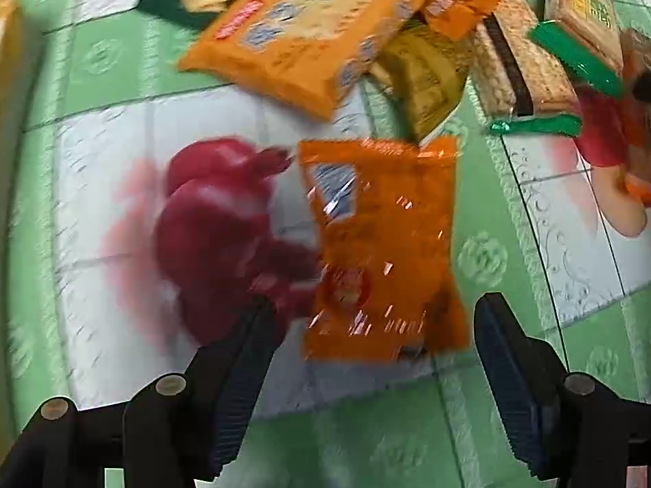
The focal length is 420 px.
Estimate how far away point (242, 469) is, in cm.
12.4
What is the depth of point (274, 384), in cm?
13.8
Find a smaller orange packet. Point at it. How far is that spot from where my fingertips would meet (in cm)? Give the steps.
Where the fingertips would meet: at (374, 302), depth ≈ 13.1 cm
Smaller orange packet: at (382, 198), depth ≈ 15.5 cm
Forward = object depth - fingertip depth = 15.5 - 13.1 = 2.4 cm
Right of the fingertips ≈ 0.3 cm
Down from the fingertips ≈ -3.2 cm
Total distance = √(forward² + right² + down²) = √(2.4² + 0.3² + (-3.2)²) = 4.0 cm
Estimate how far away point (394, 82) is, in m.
0.175
